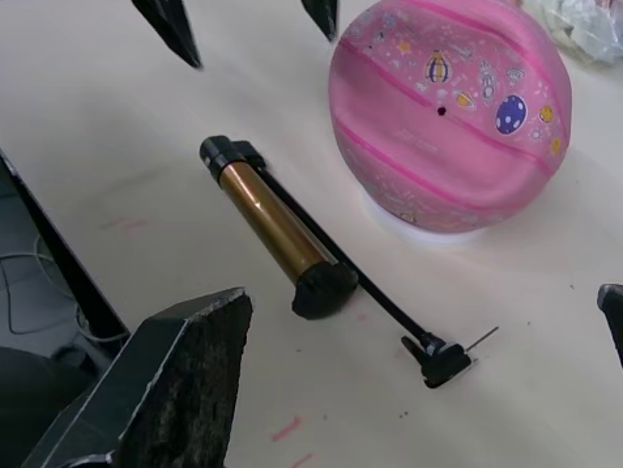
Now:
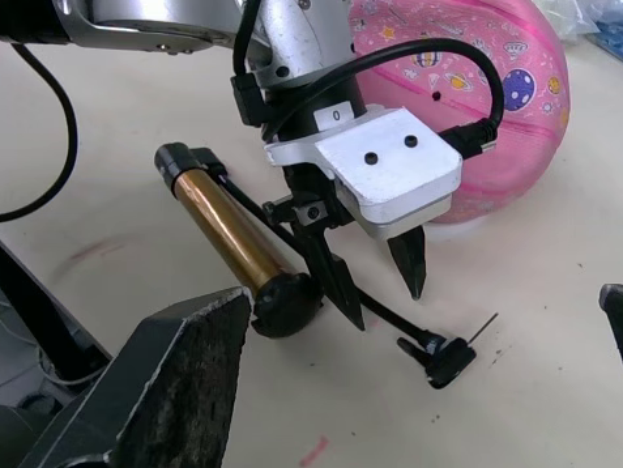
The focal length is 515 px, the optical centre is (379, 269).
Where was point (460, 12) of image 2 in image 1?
[469, 35]
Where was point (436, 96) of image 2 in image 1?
[442, 111]
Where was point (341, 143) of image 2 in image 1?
moved
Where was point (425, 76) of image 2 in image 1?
[434, 91]
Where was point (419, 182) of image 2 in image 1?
moved
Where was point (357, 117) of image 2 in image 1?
moved
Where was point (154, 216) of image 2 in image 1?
[177, 198]
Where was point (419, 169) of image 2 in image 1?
moved
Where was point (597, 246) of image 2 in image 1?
[591, 270]
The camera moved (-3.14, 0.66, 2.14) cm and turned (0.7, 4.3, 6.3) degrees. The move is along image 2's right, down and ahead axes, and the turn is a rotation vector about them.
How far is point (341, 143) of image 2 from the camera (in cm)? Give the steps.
In image 1: it moved, so can't triangulate
Estimated depth ~ 22.6 cm
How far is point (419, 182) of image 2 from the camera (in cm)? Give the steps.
In image 1: it moved, so can't triangulate
Estimated depth ~ 21.1 cm
